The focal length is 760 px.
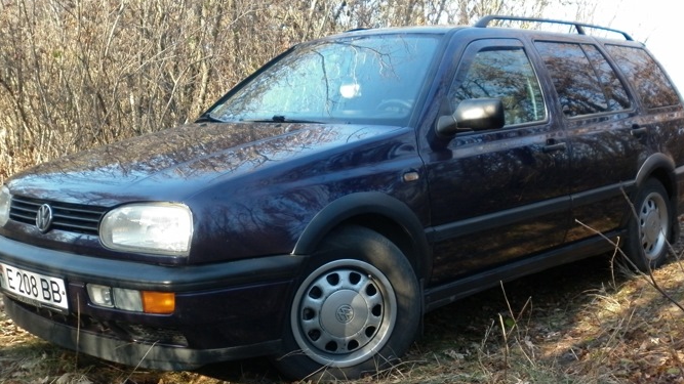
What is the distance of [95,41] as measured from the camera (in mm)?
6441

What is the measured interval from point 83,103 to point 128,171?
11.5 feet

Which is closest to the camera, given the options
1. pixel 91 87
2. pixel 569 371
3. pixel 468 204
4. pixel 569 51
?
pixel 569 371

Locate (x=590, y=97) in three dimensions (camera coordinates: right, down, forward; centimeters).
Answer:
(160, -61, 487)

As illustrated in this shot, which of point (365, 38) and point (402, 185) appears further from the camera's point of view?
point (365, 38)

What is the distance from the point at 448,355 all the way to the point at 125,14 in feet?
14.4

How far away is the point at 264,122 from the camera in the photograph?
412 centimetres

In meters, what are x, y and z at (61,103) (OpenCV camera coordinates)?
(-2.39, -0.75, 6.55)

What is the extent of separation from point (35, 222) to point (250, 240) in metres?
1.04

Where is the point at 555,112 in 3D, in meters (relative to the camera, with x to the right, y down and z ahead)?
(1.27, -0.48, 4.51)

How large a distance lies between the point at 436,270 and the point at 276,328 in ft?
3.20

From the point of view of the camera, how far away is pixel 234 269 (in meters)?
3.00

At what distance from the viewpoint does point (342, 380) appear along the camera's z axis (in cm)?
333

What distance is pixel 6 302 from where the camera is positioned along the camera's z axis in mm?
3606

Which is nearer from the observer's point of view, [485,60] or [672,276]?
[485,60]

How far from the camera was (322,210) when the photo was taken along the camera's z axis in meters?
3.22

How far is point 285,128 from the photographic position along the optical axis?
12.7 ft

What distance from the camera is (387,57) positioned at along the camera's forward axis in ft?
13.8

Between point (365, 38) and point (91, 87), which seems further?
point (91, 87)

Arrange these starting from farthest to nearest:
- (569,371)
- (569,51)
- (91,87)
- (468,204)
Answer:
(91,87) > (569,51) > (468,204) > (569,371)

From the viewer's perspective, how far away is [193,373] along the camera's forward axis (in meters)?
3.63

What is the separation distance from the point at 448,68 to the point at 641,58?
2487 mm

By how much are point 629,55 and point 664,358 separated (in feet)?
9.81
